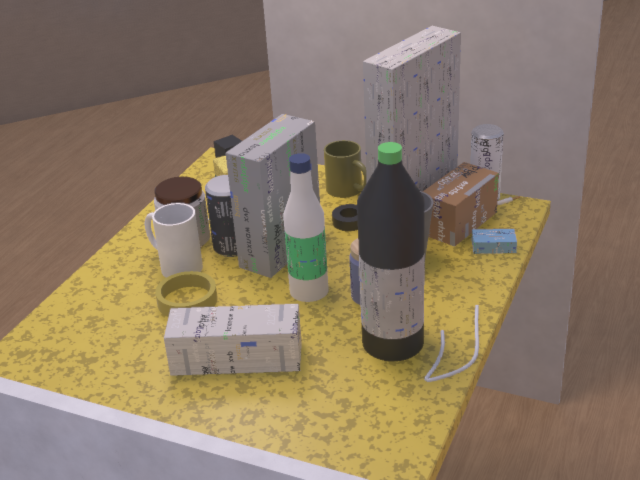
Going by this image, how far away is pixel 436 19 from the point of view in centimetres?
192.1

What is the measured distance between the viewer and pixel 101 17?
374.3 cm

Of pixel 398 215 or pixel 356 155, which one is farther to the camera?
pixel 356 155

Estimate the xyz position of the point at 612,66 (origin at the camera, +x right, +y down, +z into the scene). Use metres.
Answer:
(1.198, -0.710, 3.961)

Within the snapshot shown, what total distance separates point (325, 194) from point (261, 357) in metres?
0.493

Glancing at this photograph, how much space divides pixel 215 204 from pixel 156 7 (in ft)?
8.115

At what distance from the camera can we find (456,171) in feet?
5.347

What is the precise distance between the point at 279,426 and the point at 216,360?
0.142 metres

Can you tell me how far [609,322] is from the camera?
8.397ft

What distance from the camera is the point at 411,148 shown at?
5.138 ft

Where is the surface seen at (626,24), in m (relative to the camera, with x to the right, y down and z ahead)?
(1.376, -0.968, 4.344)

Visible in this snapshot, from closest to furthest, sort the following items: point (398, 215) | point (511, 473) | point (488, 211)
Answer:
1. point (398, 215)
2. point (488, 211)
3. point (511, 473)

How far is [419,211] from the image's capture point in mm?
1234

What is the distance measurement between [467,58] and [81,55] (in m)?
2.249

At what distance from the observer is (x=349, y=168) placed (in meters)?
1.701

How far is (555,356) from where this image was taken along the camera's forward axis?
2.236m

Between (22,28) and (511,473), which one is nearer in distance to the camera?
(511,473)
